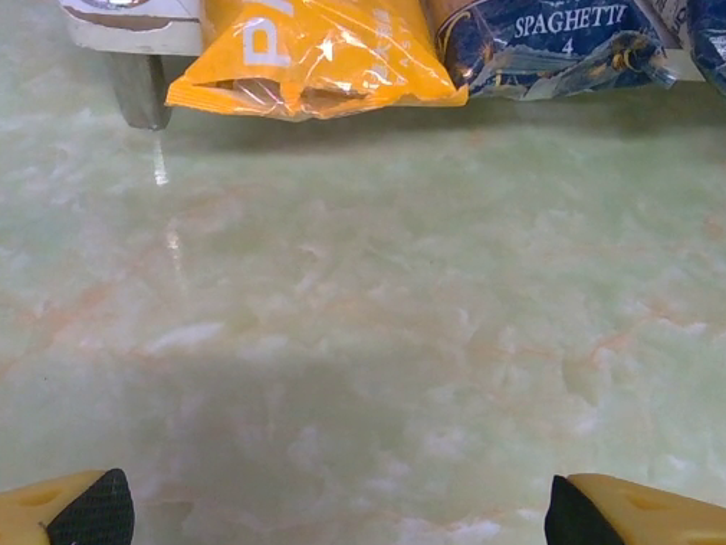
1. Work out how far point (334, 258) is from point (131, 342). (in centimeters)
8.8 cm
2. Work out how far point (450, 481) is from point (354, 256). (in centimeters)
9.8 cm
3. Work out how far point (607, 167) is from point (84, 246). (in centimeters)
25.1 cm
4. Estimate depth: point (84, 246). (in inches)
8.9 in
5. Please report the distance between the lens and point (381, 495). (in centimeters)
18.9 cm
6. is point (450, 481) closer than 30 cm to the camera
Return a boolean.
True
